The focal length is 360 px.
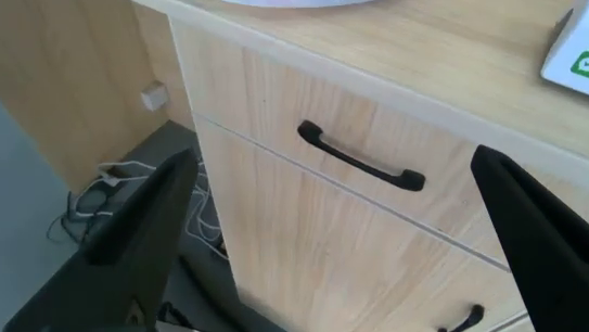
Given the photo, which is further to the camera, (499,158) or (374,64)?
(374,64)

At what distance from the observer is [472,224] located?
33.1 cm

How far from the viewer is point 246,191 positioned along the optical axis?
21.11 inches

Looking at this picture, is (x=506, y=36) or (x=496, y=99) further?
(x=506, y=36)

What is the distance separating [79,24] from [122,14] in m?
0.144

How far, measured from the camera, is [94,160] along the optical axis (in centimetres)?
135.6

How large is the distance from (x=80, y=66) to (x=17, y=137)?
619mm

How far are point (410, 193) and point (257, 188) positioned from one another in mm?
231

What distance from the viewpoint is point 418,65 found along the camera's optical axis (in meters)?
0.291

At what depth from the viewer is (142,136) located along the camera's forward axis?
59.16 inches

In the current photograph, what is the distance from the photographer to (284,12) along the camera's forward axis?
1.078 feet

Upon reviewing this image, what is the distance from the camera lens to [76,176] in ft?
4.329

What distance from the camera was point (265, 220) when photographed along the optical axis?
1.890 feet

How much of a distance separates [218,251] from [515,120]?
43.50 inches

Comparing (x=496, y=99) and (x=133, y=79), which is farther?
(x=133, y=79)

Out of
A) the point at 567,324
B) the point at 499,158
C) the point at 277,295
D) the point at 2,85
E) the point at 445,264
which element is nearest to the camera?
the point at 567,324

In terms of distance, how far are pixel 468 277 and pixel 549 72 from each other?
233 millimetres

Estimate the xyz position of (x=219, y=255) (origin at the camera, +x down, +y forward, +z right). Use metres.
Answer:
(0.303, 1.220, -0.250)

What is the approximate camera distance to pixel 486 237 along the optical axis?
33.5 cm

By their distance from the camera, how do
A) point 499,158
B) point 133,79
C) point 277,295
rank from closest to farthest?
point 499,158, point 277,295, point 133,79

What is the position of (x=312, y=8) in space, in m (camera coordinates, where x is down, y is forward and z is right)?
(-0.146, 0.334, 0.018)

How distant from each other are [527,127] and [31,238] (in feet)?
4.875

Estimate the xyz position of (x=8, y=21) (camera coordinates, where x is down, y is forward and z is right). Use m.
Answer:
(-0.365, 0.951, -0.720)
